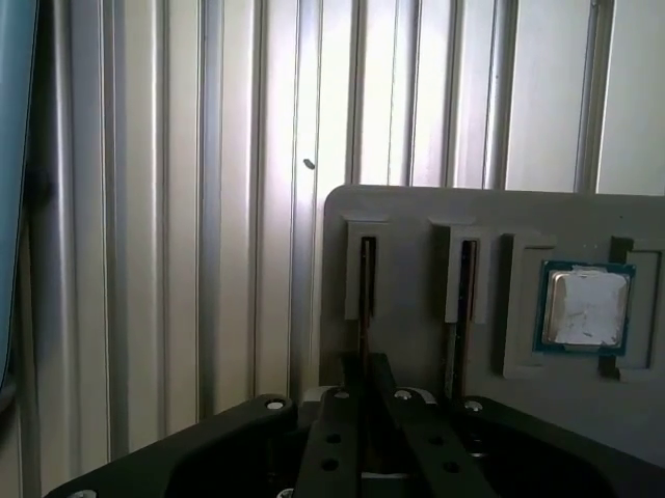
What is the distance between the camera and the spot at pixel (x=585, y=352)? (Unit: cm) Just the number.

16.7

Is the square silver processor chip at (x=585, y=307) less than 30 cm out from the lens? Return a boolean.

true

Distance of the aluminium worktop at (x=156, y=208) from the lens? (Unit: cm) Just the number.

17.2

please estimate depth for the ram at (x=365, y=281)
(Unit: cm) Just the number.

15.2

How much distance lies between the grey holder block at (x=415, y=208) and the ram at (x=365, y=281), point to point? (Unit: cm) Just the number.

3.7

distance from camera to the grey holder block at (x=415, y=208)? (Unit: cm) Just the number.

16.3

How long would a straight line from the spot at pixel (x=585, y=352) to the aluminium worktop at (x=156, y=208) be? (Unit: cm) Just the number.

18.8

